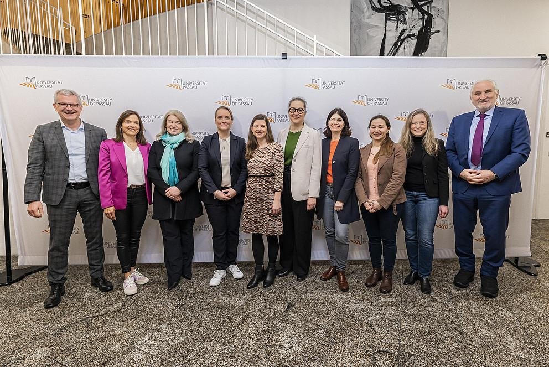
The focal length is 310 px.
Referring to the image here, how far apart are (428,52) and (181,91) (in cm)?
358

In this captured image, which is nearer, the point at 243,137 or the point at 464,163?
the point at 464,163

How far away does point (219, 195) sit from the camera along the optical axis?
2.69 meters

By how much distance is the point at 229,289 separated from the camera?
2738 mm

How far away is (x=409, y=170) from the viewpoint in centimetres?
266

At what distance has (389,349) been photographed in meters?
1.93

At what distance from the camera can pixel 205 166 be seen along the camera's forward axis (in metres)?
2.74

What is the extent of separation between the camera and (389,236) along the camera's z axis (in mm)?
2664

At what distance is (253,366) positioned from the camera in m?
1.79

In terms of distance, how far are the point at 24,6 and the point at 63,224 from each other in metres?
2.78

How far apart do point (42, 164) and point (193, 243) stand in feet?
4.61

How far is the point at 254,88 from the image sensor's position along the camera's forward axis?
3.17 metres

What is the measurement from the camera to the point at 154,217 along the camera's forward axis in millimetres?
2730

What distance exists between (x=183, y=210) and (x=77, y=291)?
1181 mm

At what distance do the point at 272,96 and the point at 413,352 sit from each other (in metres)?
2.49

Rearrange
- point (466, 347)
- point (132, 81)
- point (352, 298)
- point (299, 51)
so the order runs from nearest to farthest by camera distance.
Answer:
point (466, 347), point (352, 298), point (132, 81), point (299, 51)

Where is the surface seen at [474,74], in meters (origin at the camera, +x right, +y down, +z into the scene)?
(2.07, -1.13, 3.19)

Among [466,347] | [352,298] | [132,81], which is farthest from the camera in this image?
[132,81]

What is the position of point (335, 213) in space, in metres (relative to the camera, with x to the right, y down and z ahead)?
(0.54, 0.27, 2.77)

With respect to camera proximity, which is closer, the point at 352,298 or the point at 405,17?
the point at 352,298

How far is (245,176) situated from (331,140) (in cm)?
84

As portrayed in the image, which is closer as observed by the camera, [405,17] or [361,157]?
[361,157]

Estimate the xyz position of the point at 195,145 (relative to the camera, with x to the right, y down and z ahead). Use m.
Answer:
(-0.71, -0.34, 2.78)
